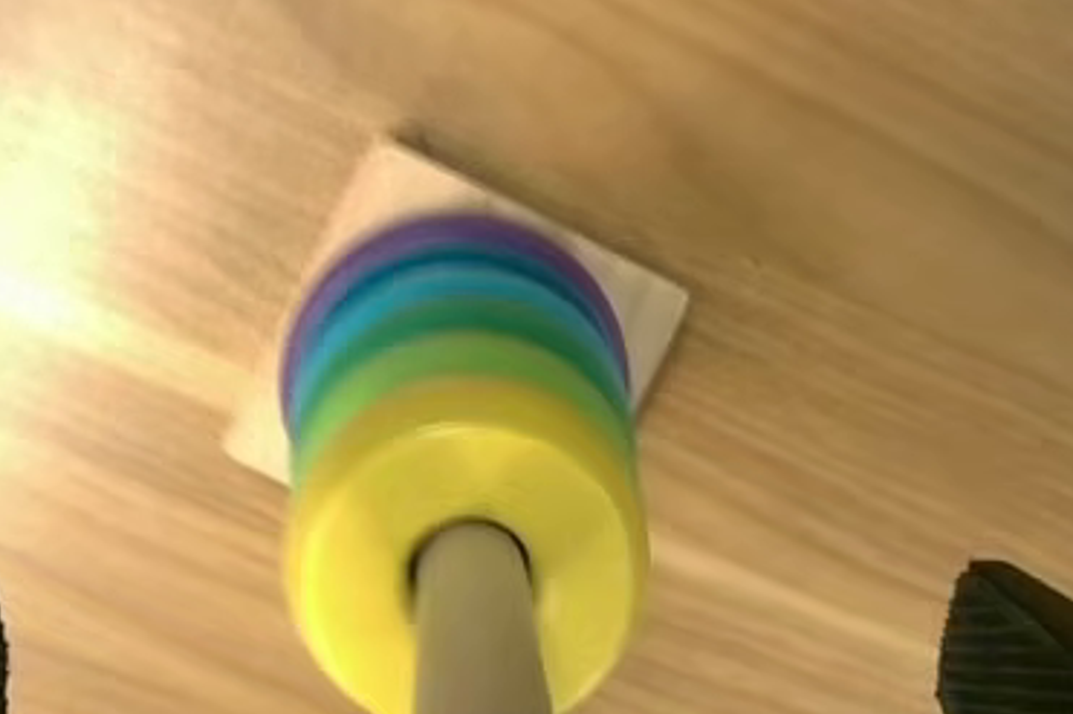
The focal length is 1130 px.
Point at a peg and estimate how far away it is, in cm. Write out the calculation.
Pixel: (481, 674)
Edge pixels: (416, 693), (549, 691)
Apparent size = √((549 - 416)² + (693 - 691)²) = 133 px
Physical size ≈ 1.4 cm
Depth = focal length × physical size / apparent size = 1130 × 1.4 / 133 = 11.9 cm
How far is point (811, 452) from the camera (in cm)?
29.0
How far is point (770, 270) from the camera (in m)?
0.28
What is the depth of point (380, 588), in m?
0.14
